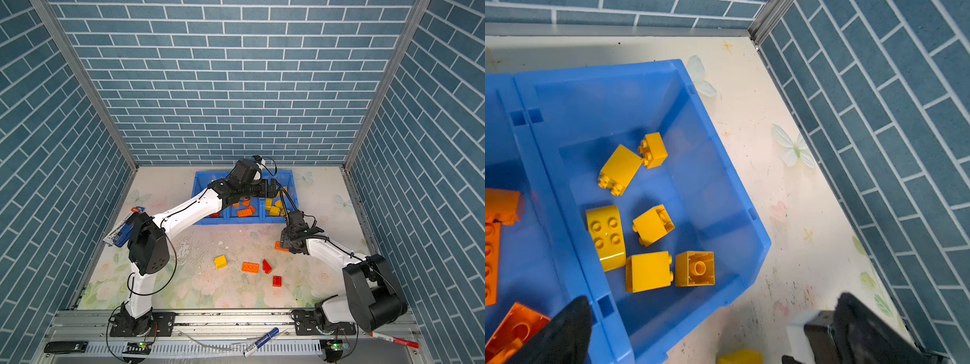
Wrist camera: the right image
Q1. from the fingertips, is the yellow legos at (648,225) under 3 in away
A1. No.

